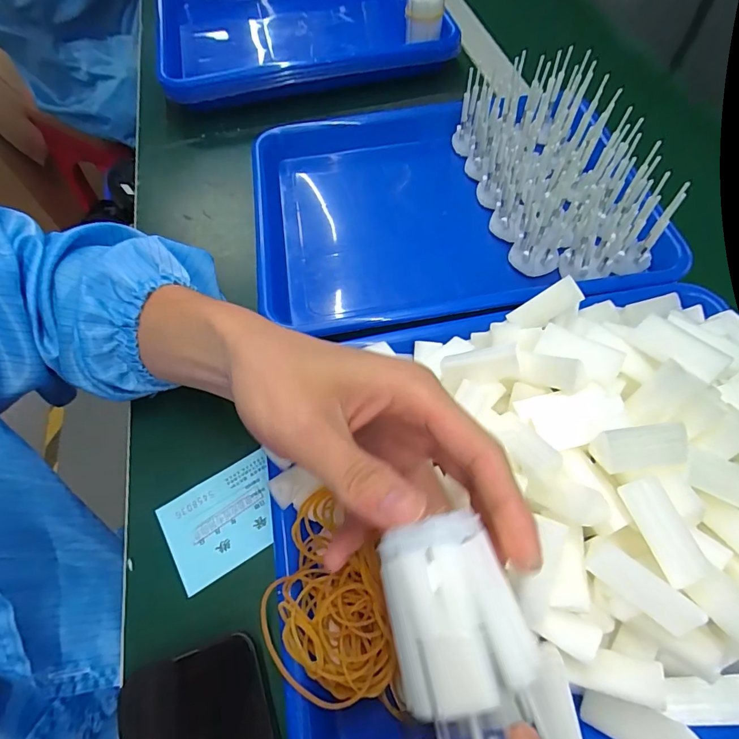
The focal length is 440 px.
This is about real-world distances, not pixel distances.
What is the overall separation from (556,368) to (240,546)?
0.216 meters

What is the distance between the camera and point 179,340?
0.797 feet

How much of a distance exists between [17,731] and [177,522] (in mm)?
148

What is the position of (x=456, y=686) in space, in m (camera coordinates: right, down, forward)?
(0.025, 0.092, 0.128)

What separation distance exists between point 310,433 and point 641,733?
0.630 feet

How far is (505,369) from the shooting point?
252 millimetres

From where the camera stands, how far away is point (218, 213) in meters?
0.567

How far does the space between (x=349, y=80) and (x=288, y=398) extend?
460mm

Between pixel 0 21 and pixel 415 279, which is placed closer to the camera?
pixel 415 279

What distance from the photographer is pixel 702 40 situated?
49.28 inches

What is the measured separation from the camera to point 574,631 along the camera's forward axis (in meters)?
0.201

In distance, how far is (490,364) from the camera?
0.251m

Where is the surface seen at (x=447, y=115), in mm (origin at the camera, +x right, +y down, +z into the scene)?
(78, -253, 436)

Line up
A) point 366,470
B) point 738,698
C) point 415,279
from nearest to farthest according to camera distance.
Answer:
point 366,470 < point 738,698 < point 415,279

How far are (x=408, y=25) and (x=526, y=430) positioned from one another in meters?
0.487

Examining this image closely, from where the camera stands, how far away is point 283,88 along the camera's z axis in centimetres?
48.5

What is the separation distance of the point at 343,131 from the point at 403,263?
0.536 ft

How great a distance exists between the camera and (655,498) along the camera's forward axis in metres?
0.205

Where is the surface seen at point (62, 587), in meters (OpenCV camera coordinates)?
(-0.191, 0.136, 0.273)

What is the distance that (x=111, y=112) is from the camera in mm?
851

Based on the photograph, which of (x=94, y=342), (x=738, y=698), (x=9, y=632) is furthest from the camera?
(x=94, y=342)

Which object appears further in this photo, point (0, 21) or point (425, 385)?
point (0, 21)
